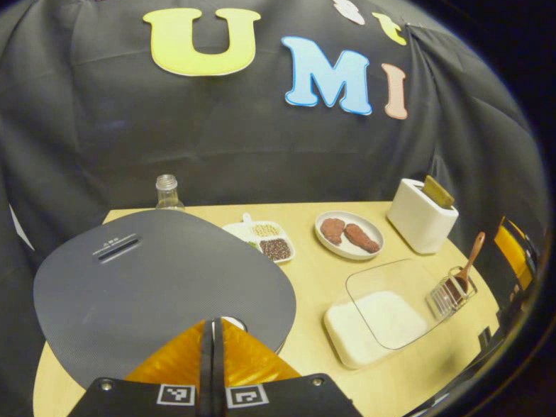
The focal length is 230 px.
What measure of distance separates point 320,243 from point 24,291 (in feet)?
3.084

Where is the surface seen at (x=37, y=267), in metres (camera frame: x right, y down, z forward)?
(-0.815, 0.231, 0.426)

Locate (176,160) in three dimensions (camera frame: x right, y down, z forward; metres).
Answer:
(-0.293, -0.168, 0.616)

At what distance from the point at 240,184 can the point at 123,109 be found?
0.461 metres

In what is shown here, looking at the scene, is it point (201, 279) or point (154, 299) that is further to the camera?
point (201, 279)

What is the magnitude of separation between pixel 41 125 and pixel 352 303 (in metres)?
0.942

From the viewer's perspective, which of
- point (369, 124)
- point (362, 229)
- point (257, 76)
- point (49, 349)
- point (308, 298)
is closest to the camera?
point (49, 349)

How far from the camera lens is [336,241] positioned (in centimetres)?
60.7

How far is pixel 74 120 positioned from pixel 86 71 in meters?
0.179

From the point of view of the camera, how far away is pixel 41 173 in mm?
390

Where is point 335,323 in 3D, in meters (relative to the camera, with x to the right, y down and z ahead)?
(0.118, 0.225, 0.352)

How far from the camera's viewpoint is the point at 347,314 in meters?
0.372

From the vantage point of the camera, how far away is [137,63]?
411mm

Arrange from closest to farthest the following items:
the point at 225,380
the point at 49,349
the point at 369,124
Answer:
the point at 225,380, the point at 49,349, the point at 369,124

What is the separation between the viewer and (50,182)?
42.4 centimetres

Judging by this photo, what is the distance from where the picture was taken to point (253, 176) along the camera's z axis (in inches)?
29.76

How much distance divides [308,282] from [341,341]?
183mm

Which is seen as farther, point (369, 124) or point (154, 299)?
point (369, 124)

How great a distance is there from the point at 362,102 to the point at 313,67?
24.4 centimetres

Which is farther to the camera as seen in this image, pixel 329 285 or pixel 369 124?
pixel 369 124

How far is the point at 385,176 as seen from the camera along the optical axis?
3.248ft

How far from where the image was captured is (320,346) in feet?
1.081

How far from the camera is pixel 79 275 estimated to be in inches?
5.72
